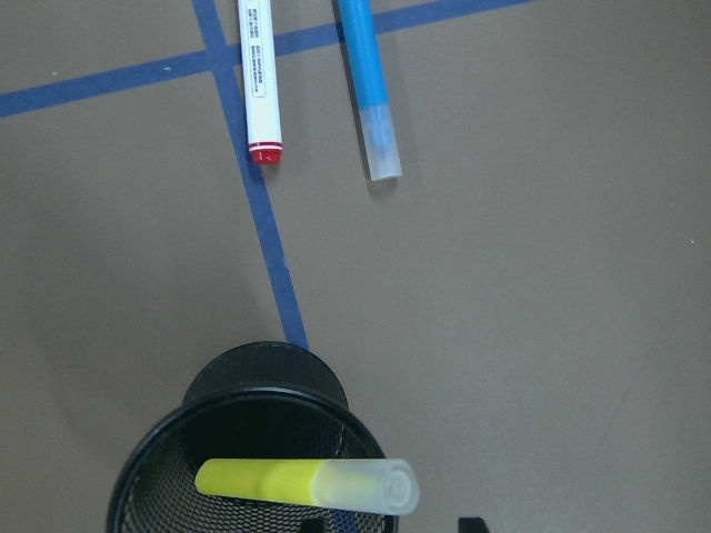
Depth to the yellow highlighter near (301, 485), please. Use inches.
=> 6.3 inches.
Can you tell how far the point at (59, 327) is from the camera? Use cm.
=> 24.0 centimetres.
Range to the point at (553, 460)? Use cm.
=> 28.1 centimetres.
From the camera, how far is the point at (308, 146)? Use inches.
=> 10.1 inches.
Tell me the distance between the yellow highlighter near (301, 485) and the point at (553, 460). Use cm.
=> 17.8 centimetres.
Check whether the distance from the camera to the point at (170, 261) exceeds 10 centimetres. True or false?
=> True.
